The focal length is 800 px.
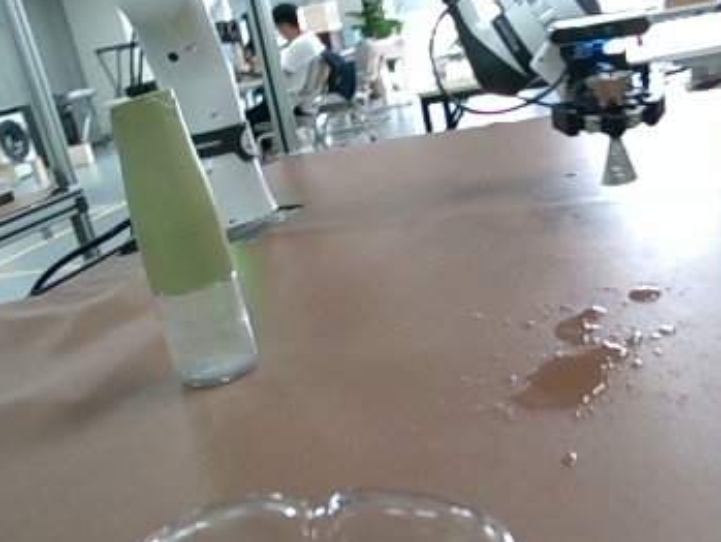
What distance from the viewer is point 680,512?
388mm

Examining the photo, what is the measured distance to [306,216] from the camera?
122.8cm

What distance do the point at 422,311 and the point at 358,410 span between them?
0.187 metres

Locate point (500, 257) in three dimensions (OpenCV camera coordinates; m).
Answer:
(0.150, -0.014, 0.844)

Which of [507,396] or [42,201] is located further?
[42,201]

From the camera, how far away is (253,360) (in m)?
0.694

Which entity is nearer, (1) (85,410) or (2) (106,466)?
(2) (106,466)

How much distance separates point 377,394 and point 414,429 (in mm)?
70

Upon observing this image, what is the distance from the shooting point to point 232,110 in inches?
46.52

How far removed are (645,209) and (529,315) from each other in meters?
0.315

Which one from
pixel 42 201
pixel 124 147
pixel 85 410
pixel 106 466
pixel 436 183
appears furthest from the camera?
pixel 42 201

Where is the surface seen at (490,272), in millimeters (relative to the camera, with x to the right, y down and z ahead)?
(133, 2, 806)

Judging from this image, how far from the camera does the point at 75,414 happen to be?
66.9cm

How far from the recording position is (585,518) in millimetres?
401

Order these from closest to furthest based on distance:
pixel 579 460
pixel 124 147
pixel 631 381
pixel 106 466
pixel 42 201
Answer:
pixel 579 460 < pixel 631 381 < pixel 106 466 < pixel 124 147 < pixel 42 201

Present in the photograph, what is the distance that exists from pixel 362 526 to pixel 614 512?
0.978 ft

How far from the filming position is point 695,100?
1.552 meters

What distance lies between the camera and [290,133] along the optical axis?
6.251 feet

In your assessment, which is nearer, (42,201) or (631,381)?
(631,381)

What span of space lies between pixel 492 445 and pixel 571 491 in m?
0.072

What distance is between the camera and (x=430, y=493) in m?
0.451

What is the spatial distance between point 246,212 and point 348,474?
76.8cm

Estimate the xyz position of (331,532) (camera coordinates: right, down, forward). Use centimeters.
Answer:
(-0.5, 4.8, 14.5)
